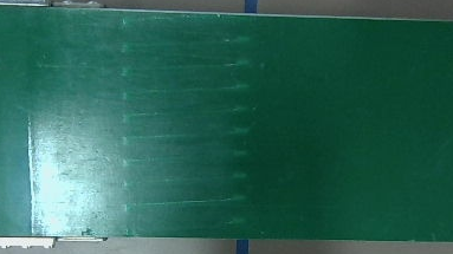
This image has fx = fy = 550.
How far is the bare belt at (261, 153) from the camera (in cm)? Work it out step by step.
True span ≈ 14.8 cm
Edge pixels: (260, 238), (263, 15)
Span in pixels = sqrt((263 - 260)^2 + (238 - 15)^2) = 223 px
Depth = focal length * true span / span in pixels = 550 * 14.8 / 223 = 36.5 cm
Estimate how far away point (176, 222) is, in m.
0.372
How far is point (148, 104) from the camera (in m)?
0.362
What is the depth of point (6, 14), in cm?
34.6
